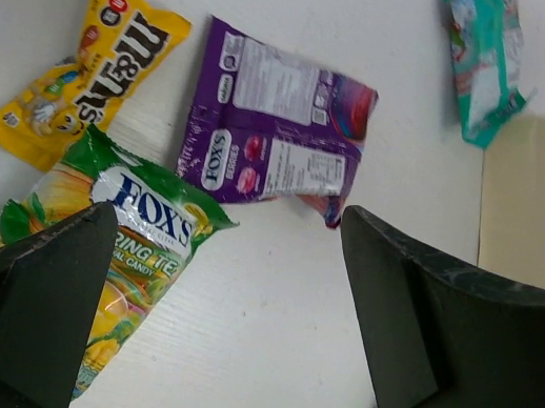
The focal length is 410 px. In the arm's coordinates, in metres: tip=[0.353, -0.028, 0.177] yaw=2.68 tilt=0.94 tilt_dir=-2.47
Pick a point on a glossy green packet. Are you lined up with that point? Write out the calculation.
Glossy green packet: pixel (486, 36)
Where the gripper would land if lowered vertically: (137, 183)
Offset right in the image ≈ 0.345 m
Offset up in the image ≈ 0.129 m
Image right, in the arm's axes = (cos(yaw), sin(yaw)) = (cos(2.68), sin(2.68)) = (-0.895, 0.445)
Image up, in the arm's axes = (-sin(yaw), cos(yaw)) = (-0.445, -0.895)
Move = offset right × image right + offset up × image up = 0.345 × (-0.895, 0.445) + 0.129 × (-0.445, -0.895) = (-0.366, 0.038) m
New position = tip + move = (0.353, -0.028) + (-0.366, 0.038) = (-0.013, 0.010) m
Distance to move = √((-0.366)² + 0.038²) = 0.368 m
Lined up (within 0.02 m)? 0.368 ≥ 0.02, so no
